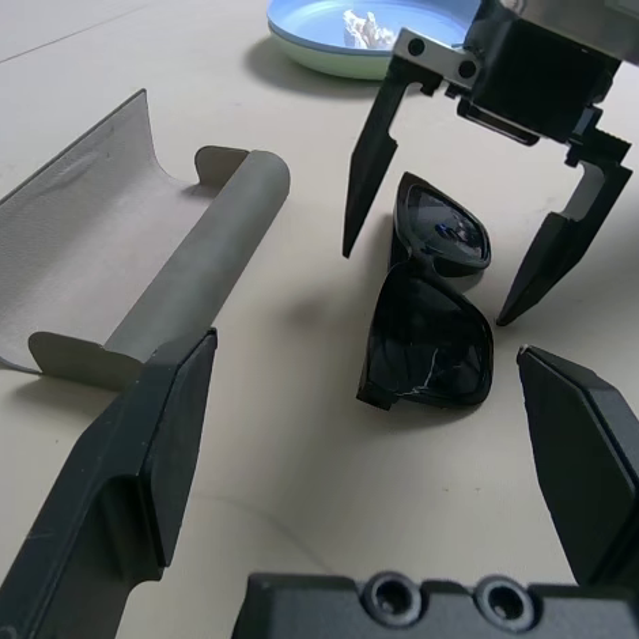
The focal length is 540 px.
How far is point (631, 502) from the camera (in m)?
0.079
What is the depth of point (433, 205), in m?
0.278
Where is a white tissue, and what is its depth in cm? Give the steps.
Pixel: (365, 34)
Edges: (344, 29), (386, 29)
Size in pixels = 386 − 344 = 42 px
True size ≈ 3.9 cm
Distance = focal length × true size / size in pixels = 540 × 3.9 / 42 = 50.1 cm
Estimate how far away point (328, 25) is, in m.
0.480
